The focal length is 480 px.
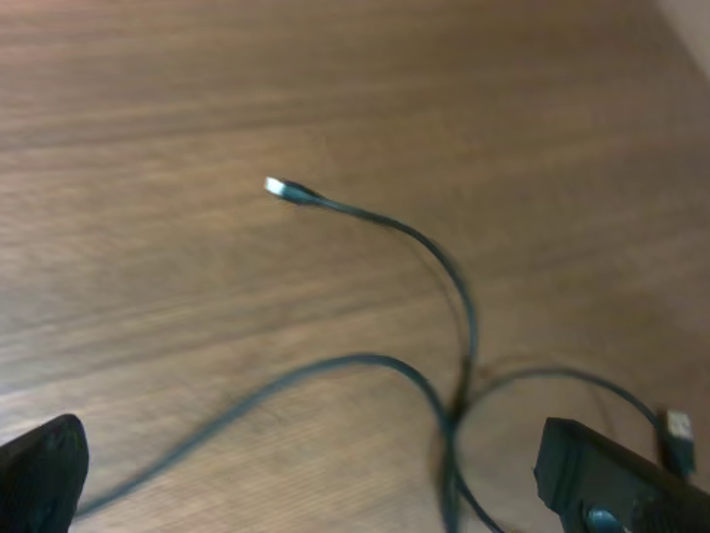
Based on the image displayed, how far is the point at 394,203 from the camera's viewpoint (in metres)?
0.280

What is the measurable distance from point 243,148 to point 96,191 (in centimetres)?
8.2

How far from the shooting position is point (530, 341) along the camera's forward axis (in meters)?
0.269

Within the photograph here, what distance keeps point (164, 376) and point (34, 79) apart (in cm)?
18.5

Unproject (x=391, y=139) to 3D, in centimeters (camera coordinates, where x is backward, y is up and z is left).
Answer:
(-29.5, 7.7, -2.2)

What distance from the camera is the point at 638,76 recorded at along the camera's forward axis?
0.370 metres

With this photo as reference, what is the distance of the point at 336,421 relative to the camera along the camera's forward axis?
0.230 metres

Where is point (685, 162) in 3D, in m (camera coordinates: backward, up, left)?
(-0.347, 0.073, -0.229)

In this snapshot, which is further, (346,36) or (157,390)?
(346,36)

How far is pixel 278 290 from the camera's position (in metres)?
0.245

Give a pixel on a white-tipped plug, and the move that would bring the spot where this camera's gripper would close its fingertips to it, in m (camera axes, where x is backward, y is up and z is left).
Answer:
(278, 188), offset (-0.170, 0.078, 0.036)

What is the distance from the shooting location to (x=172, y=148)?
25.9 centimetres

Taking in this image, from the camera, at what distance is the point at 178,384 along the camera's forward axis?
21.8 cm

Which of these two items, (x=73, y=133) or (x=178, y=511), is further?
(x=73, y=133)

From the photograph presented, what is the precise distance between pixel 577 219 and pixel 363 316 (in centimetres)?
15.5

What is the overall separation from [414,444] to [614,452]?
0.165 metres

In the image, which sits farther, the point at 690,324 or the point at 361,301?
the point at 690,324

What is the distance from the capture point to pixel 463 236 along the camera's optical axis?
283 mm
